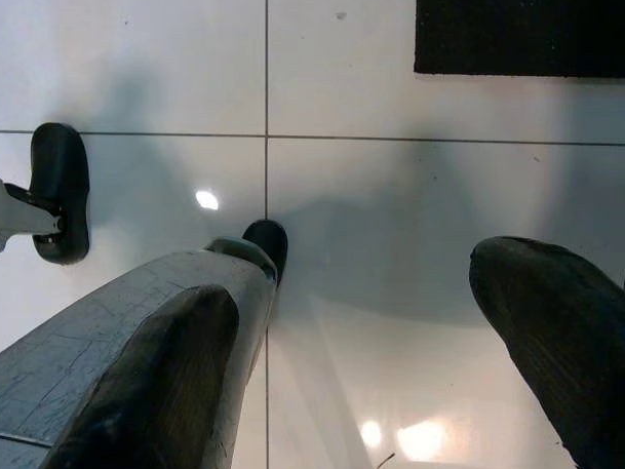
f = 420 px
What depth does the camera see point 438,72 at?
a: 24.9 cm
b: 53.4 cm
b
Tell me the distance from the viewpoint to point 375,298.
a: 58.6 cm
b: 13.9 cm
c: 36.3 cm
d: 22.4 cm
a
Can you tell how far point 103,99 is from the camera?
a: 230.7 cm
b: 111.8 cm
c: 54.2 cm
c
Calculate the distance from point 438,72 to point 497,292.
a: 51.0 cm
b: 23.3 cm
a
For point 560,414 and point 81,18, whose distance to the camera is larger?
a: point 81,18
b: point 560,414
a
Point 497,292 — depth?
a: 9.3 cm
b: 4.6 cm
a
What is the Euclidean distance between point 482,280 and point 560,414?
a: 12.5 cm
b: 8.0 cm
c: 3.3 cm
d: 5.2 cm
c
